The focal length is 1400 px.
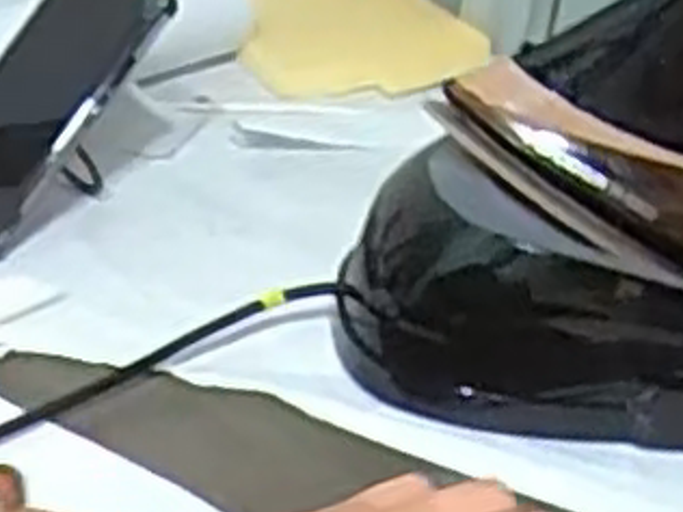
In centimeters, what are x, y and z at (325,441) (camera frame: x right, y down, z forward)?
(-0.7, 8.2, 62.0)

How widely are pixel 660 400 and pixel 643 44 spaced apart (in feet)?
0.52

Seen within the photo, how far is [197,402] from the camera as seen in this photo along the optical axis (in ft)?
2.11

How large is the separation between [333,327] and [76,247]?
0.523ft

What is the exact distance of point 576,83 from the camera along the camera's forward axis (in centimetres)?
61.9

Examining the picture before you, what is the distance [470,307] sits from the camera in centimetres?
64.7

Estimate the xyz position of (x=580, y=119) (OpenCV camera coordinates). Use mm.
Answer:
(106, -61, 616)

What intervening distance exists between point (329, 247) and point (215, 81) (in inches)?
8.79

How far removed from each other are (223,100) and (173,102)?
32mm

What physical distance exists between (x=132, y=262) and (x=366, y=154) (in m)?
0.16

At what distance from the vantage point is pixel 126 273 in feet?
2.41

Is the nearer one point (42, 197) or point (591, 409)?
point (591, 409)

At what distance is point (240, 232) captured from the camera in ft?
2.57

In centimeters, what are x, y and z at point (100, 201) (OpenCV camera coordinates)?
(-13.3, -3.0, 78.6)

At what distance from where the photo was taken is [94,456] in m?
0.58

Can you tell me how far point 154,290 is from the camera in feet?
2.35

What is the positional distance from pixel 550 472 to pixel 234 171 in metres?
0.31

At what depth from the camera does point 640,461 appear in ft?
2.01

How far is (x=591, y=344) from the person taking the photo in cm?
67.4
